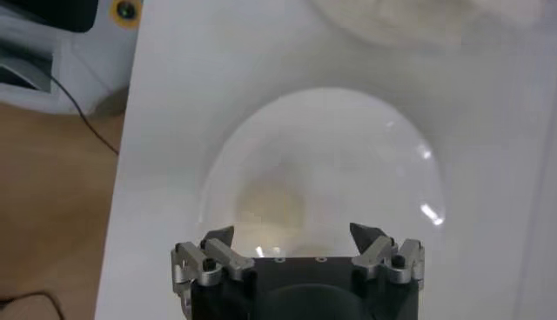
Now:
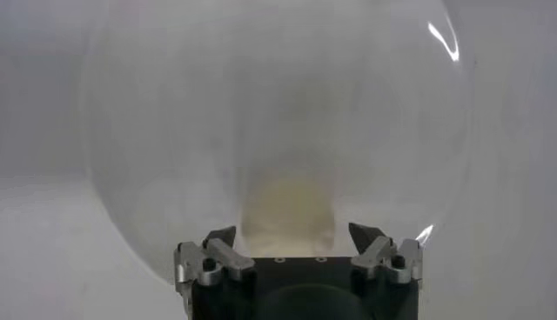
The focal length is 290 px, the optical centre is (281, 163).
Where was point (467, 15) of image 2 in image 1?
[449, 156]
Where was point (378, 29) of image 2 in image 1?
[386, 162]
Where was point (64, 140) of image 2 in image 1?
[182, 207]
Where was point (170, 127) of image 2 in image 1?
[246, 209]
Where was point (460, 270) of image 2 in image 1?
out of view
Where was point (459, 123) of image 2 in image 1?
[434, 229]
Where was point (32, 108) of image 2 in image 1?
[169, 186]
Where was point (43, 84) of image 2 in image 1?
[178, 174]
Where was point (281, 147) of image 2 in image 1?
[311, 229]
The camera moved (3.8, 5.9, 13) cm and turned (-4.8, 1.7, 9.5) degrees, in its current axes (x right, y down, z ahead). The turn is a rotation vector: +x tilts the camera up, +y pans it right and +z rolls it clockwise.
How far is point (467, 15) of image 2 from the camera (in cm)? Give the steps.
Same point in image 1: (449, 156)
Lens distortion: small
With the camera's turn undone = (449, 156) rotated by (4.8, -1.7, -9.5) degrees = (434, 105)
Parallax in y = 105 - 15 = 90 px
Pixels from centre = 105 - 163 = -58 px
Depth = (focal length * move down - pixels from centre * move ahead) / parallax = (290 * 5.9 - (-58) * 13) / 90 = (1711 - (-754)) / 90 = 2465 / 90 = 27.4 cm
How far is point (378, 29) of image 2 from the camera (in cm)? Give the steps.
Same point in image 1: (386, 162)
Lens distortion: small
With the camera's turn undone = (386, 162) rotated by (4.8, -1.7, -9.5) degrees = (373, 121)
Parallax in y = 121 - 29 = 92 px
Pixels from centre = 121 - 163 = -42 px
Depth = (focal length * move down - pixels from centre * move ahead) / parallax = (290 * 5.9 - (-42) * 13) / 92 = (1711 - (-546)) / 92 = 2257 / 92 = 24.5 cm
